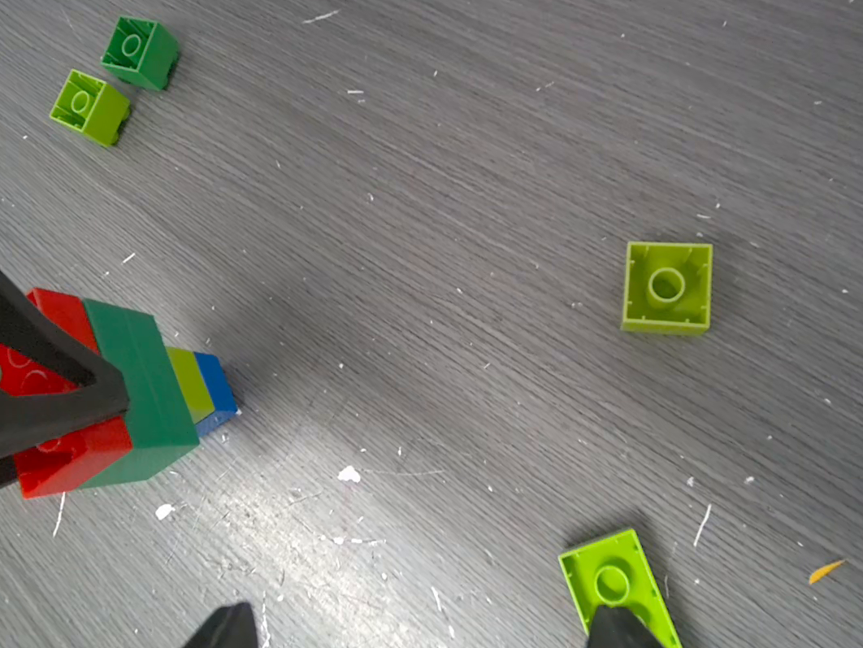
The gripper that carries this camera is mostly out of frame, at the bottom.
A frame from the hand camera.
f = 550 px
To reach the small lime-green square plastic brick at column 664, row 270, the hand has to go right.
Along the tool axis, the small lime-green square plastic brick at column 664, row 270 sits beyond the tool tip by 5.7 in.
